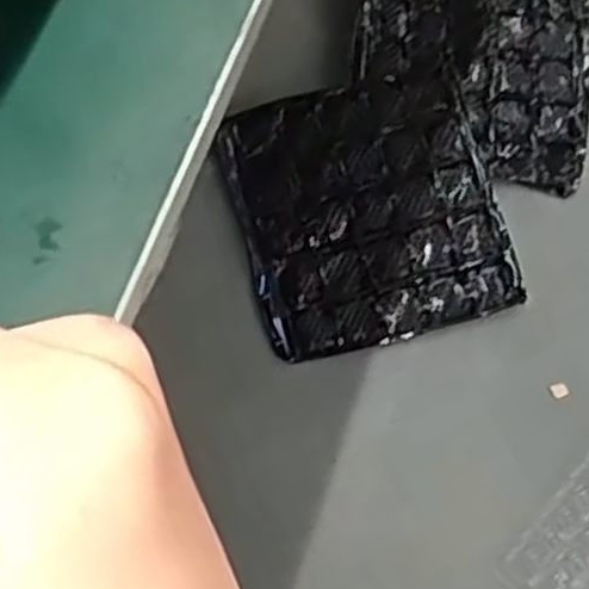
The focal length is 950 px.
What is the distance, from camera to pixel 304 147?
104.9 centimetres

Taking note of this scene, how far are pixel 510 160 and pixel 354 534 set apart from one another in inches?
17.78

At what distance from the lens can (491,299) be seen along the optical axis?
1.027 m

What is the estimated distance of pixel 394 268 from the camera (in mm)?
1028

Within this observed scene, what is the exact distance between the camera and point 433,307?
3.361ft

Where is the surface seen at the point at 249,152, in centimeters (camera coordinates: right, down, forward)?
(-4.9, -15.7, 104.8)

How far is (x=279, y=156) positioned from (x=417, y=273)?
7.80 inches

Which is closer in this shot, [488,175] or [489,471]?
[489,471]

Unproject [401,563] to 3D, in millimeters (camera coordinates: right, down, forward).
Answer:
(105, 264, 934)

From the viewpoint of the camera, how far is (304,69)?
1.074 metres

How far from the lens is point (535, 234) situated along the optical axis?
105.3cm

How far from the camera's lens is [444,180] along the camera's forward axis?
1056 mm

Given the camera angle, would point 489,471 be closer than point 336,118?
Yes

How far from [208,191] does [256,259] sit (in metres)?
0.089

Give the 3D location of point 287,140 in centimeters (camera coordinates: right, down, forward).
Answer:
(-0.7, -17.0, 104.9)

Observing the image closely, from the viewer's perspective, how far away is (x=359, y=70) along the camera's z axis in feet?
3.558

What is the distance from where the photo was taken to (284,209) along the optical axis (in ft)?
3.380

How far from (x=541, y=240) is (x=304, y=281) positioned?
10.65 inches

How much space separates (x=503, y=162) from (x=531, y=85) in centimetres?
11.9

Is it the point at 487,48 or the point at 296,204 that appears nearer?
the point at 296,204

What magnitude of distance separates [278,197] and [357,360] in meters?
0.197
